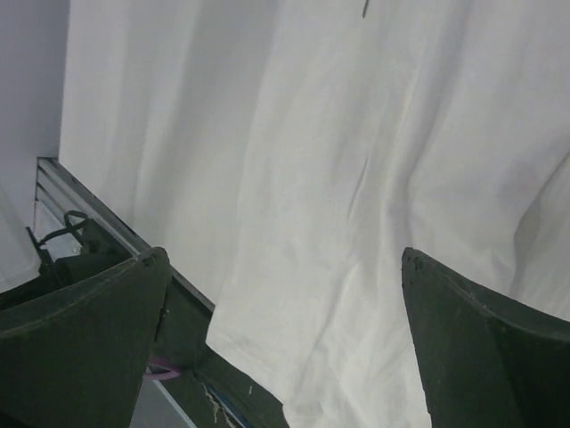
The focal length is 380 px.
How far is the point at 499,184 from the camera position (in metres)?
0.192

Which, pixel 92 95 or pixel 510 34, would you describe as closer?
pixel 510 34

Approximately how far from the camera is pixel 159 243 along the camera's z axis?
0.415 m

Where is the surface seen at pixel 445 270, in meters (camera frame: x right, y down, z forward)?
(0.049, 0.017, 0.114)

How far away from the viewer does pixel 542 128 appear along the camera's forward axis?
178mm

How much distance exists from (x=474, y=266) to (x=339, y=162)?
0.344ft

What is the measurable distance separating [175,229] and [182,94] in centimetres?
13.4

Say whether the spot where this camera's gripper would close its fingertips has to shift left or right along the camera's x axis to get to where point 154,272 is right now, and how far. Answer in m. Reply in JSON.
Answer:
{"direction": "left", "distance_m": 0.044}

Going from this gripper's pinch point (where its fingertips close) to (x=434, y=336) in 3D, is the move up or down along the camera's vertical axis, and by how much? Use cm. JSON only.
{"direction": "down", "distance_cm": 1.8}

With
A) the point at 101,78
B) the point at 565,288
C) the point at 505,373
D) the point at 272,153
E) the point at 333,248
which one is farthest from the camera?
the point at 101,78

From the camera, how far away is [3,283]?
0.335 m

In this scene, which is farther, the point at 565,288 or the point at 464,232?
the point at 464,232

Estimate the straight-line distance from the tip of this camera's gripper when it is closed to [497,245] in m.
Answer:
0.122

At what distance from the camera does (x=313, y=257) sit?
0.278m

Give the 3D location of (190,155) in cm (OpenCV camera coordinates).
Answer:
(-9.0, -5.6, 36.7)

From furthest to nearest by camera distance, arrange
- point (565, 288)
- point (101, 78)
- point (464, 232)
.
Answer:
point (101, 78), point (464, 232), point (565, 288)

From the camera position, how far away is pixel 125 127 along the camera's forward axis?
446 mm

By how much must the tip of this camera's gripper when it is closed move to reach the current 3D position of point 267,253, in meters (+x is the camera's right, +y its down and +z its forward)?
(-0.012, 0.015, 0.158)

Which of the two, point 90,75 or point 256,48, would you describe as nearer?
point 256,48

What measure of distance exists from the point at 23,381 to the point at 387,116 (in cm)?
21.3

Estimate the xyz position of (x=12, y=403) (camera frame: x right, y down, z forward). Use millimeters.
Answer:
(-50, 35, 71)

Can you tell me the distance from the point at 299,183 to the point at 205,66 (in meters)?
0.149

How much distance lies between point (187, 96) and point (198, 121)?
29 mm

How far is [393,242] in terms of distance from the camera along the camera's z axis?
0.235 m

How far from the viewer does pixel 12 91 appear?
580 mm

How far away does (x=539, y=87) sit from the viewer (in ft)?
0.581

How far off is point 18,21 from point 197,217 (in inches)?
17.50
